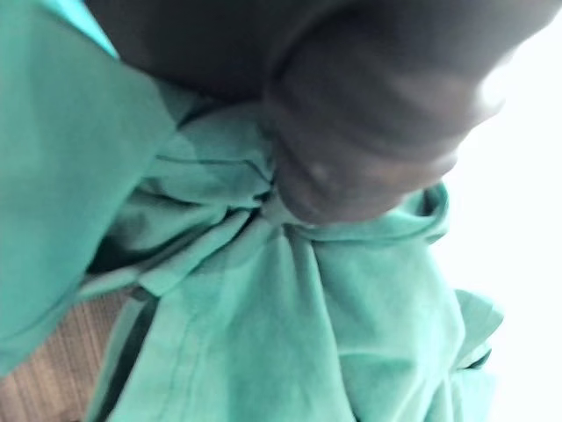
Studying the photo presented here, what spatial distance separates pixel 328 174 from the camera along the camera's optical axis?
0.219 feet

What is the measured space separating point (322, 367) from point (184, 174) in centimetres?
7.9

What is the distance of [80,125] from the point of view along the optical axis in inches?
3.21

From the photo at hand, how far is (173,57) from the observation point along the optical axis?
0.222 feet

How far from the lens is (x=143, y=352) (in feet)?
0.261

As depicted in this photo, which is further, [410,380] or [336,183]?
[410,380]

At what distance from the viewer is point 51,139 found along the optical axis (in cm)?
7.8

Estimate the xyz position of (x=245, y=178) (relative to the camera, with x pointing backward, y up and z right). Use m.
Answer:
(-0.091, 0.014, -0.015)

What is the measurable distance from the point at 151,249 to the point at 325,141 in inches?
2.82

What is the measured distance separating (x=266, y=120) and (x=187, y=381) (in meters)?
0.087

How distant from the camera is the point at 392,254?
10.0cm

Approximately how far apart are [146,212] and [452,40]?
0.302ft

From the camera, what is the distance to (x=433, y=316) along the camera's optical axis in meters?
0.104

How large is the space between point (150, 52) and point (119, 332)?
0.265 ft

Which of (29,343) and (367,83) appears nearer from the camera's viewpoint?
(367,83)

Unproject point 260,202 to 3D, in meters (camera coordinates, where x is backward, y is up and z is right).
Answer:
(-0.099, 0.006, -0.010)

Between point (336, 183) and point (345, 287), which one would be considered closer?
point (336, 183)

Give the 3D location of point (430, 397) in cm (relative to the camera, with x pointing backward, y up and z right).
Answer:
(-12.6, -8.4, 6.8)

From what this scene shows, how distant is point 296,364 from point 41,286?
0.260ft

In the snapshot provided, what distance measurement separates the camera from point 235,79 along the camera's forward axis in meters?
0.067

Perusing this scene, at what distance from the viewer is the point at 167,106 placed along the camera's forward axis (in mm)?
84
